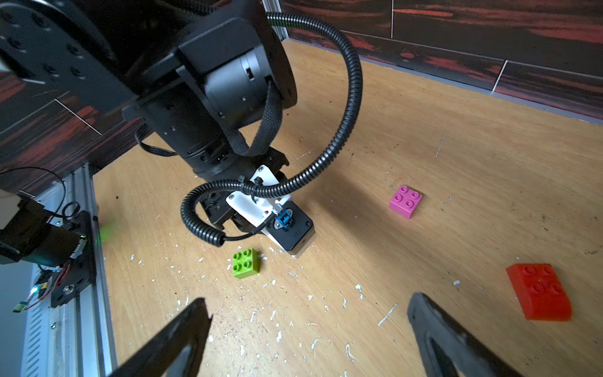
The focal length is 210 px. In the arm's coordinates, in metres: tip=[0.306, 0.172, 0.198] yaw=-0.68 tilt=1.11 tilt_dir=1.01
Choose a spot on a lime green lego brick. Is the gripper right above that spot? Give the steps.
Lime green lego brick: pixel (246, 264)
Where the gripper would land: (342, 336)
Gap right in the image: about -0.130 m
Gap up in the image: about 0.079 m
Image right, in the arm's axes = (cos(yaw), sin(yaw)) = (cos(-0.68), sin(-0.68)) = (0.778, -0.629)
Image up, in the arm's axes = (-sin(yaw), cos(yaw)) = (0.629, 0.778)
Move = gap right * image right + gap up * image up = -0.130 * (0.778, -0.629) + 0.079 * (0.629, 0.778) = (-0.051, 0.143) m
New position = tip + move = (0.306, 0.172) + (-0.051, 0.143) = (0.255, 0.315) m
Distance to move = sqrt((-0.051)^2 + 0.143^2) = 0.152 m
Lined up (within 0.02 m)? 0.152 >= 0.02, so no
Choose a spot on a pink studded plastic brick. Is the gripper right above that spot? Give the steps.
Pink studded plastic brick: pixel (405, 202)
Where the gripper would land: (342, 336)
Gap right in the image: about 0.102 m
Gap up in the image: about 0.143 m
Image right, in the arm's axes = (cos(yaw), sin(yaw)) = (cos(-0.68), sin(-0.68)) = (0.778, -0.629)
Image up, in the arm's axes = (-sin(yaw), cos(yaw)) = (0.629, 0.778)
Move = gap right * image right + gap up * image up = 0.102 * (0.778, -0.629) + 0.143 * (0.629, 0.778) = (0.169, 0.047) m
New position = tip + move = (0.306, 0.172) + (0.169, 0.047) = (0.475, 0.219) m
Distance to move = sqrt(0.169^2 + 0.047^2) = 0.175 m
Lined up (within 0.02 m)? 0.175 >= 0.02, so no
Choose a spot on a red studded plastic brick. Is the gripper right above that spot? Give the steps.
Red studded plastic brick: pixel (539, 289)
Where the gripper would land: (342, 336)
Gap right in the image: about 0.198 m
Gap up in the image: about 0.034 m
Image right, in the arm's axes = (cos(yaw), sin(yaw)) = (cos(-0.68), sin(-0.68)) = (0.778, -0.629)
Image up, in the arm's axes = (-sin(yaw), cos(yaw)) = (0.629, 0.778)
Move = gap right * image right + gap up * image up = 0.198 * (0.778, -0.629) + 0.034 * (0.629, 0.778) = (0.175, -0.098) m
New position = tip + move = (0.306, 0.172) + (0.175, -0.098) = (0.481, 0.074) m
Distance to move = sqrt(0.175^2 + (-0.098)^2) = 0.201 m
Lined up (within 0.02 m)? 0.201 >= 0.02, so no
